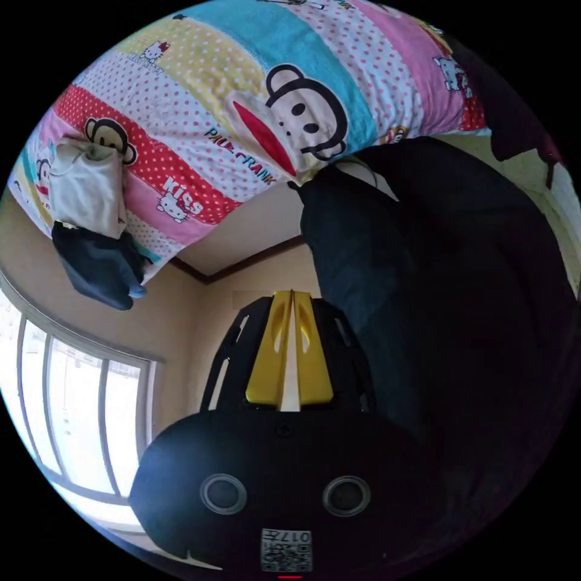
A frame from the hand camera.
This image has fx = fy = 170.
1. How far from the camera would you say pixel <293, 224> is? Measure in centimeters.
Around 116.3 centimeters
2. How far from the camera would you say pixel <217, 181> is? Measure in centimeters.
Around 26.8 centimeters
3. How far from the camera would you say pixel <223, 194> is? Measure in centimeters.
Around 30.0 centimeters
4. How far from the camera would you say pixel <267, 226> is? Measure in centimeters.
Around 116.1 centimeters
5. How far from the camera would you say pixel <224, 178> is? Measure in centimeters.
Around 26.5 centimeters
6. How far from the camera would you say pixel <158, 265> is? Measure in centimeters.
Around 48.7 centimeters
